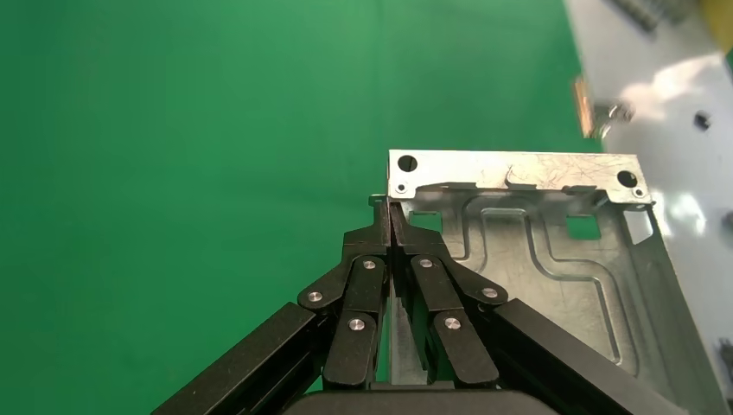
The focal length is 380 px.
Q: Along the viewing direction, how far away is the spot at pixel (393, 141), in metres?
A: 0.311 metres
